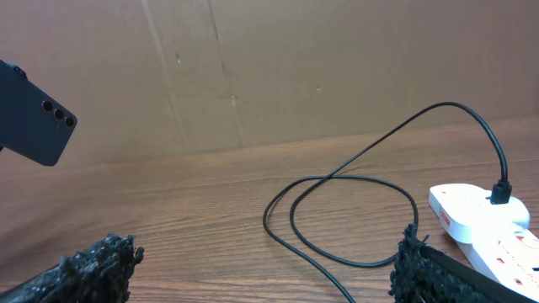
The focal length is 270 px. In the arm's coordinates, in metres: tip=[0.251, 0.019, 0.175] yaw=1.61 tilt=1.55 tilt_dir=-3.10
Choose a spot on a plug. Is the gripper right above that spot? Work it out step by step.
Plug: pixel (502, 188)
Spot straight below the gripper: below the picture
Offset right in the picture ≈ 0.212 m
Offset up in the picture ≈ 0.153 m
Picture right, in the arm's axes = (cos(yaw), sin(yaw)) = (cos(1.61), sin(1.61)) = (-0.039, 0.999)
Picture up, in the arm's axes = (-sin(yaw), cos(yaw)) = (-0.999, -0.039)
Move = offset right * picture right + offset up * picture up = 0.212 * (-0.039, 0.999) + 0.153 * (-0.999, -0.039) = (-0.161, 0.206) m
Target = tip + move = (0.251, 0.019) + (-0.161, 0.206) = (0.090, 0.225) m
Length of the move = sqrt((-0.161)^2 + 0.206^2) = 0.261 m
Lined up (within 0.02 m)? 0.261 >= 0.02, so no
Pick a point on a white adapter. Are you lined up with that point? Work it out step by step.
White adapter: pixel (487, 226)
Spot straight below the gripper: below the picture
Offset right in the picture ≈ 0.192 m
Offset up in the picture ≈ 0.137 m
Picture right, in the arm's axes = (cos(yaw), sin(yaw)) = (cos(1.61), sin(1.61)) = (-0.039, 0.999)
Picture up, in the arm's axes = (-sin(yaw), cos(yaw)) = (-0.999, -0.039)
Move = offset right * picture right + offset up * picture up = 0.192 * (-0.039, 0.999) + 0.137 * (-0.999, -0.039) = (-0.144, 0.186) m
Target = tip + move = (0.251, 0.019) + (-0.144, 0.186) = (0.107, 0.205) m
Length of the move = sqrt((-0.144)^2 + 0.186^2) = 0.235 m
Lined up (within 0.02 m)? 0.235 >= 0.02, so no
